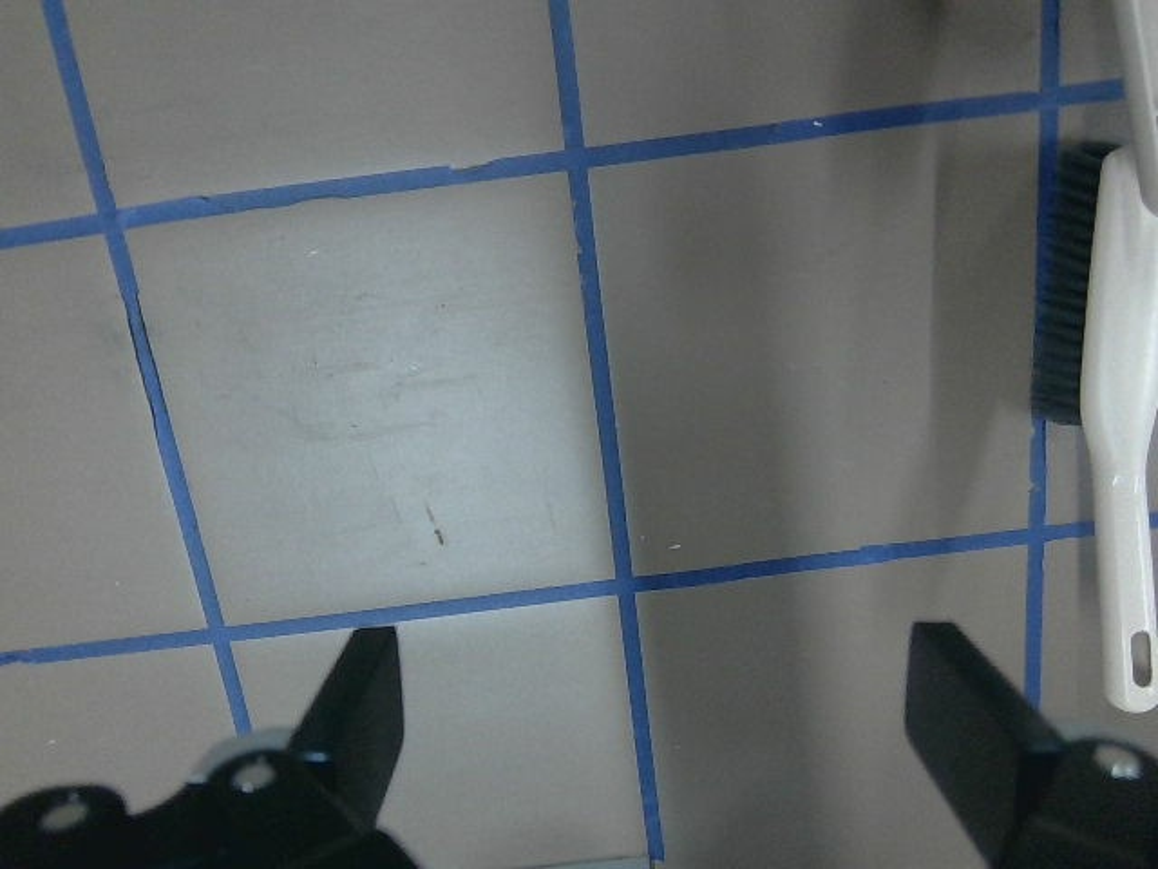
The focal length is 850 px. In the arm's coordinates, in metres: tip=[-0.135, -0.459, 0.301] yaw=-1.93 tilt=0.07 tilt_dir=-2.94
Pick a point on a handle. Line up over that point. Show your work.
Handle: pixel (1131, 44)
Where the gripper would land: (607, 356)
Offset right in the image ≈ 0.222 m
Offset up in the image ≈ 0.140 m
Image right, in the arm's axes = (cos(yaw), sin(yaw)) = (cos(-1.93), sin(-1.93)) = (-0.352, -0.936)
Image up, in the arm's axes = (-sin(yaw), cos(yaw)) = (0.936, -0.352)
Move = offset right · image right + offset up · image up = 0.222 · (-0.352, -0.936) + 0.140 · (0.936, -0.352) = (0.053, -0.257) m
Goal = tip + move = (-0.135, -0.459) + (0.053, -0.257) = (-0.082, -0.716) m
Distance to move = √(0.053² + (-0.257)²) = 0.262 m
Lined up already (within 0.02 m)? 0.262 ≥ 0.02, so no
